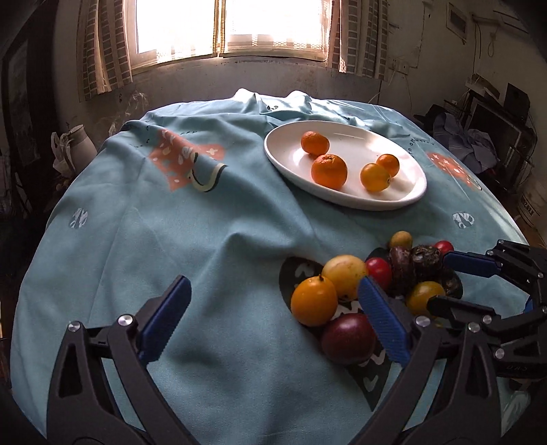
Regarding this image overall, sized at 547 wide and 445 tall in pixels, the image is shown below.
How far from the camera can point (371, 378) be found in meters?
0.111

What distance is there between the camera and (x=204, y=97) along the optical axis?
0.914 meters

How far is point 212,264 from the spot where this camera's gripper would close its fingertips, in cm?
5.9

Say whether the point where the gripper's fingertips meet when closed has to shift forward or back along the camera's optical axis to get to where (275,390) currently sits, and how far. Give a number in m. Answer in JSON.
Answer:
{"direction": "back", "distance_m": 0.026}

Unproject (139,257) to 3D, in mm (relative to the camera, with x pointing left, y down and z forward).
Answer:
(130, 39, 171)

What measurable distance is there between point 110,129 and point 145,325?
107.8 centimetres

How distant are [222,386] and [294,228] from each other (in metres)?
0.141

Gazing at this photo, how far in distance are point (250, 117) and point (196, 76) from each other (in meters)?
0.777

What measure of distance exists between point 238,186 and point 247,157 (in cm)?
8.0

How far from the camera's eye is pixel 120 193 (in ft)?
0.722

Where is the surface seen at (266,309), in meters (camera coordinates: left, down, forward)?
(0.005, 0.072, 0.154)

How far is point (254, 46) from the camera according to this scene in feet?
2.500

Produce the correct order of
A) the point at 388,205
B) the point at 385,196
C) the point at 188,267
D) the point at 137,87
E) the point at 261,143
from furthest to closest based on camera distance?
the point at 137,87
the point at 261,143
the point at 385,196
the point at 388,205
the point at 188,267

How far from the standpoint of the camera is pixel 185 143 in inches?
10.26

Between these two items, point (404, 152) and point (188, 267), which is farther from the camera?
point (404, 152)

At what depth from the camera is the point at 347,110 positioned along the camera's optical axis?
53.7cm

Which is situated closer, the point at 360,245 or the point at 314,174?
the point at 360,245

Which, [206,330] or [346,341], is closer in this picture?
[346,341]

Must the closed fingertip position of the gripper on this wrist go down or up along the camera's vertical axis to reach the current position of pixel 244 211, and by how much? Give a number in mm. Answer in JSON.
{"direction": "up", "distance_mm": 40}

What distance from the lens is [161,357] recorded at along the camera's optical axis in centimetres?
11.5

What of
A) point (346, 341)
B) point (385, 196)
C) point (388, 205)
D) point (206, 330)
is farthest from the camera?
point (385, 196)

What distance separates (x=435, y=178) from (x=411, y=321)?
0.352 m

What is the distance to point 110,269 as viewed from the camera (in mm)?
156

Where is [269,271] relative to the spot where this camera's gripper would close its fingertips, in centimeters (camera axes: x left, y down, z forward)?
(0.3, 1.3, 4.9)

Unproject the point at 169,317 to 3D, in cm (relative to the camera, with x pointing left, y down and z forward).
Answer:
(4.8, 4.6, 8.0)

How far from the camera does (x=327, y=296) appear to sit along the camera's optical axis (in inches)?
5.27

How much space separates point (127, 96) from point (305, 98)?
3.162 ft
